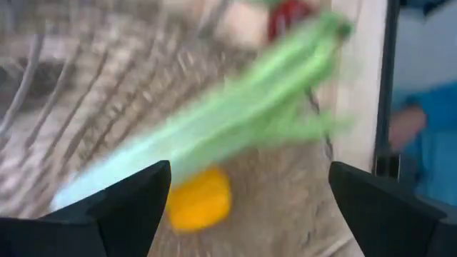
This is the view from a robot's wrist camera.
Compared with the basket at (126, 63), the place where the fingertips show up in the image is lower.
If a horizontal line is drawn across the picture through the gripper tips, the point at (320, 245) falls below it.
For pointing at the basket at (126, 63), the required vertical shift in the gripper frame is up.
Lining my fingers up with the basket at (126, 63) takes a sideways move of 177 mm left.
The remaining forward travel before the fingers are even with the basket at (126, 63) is 284 mm.
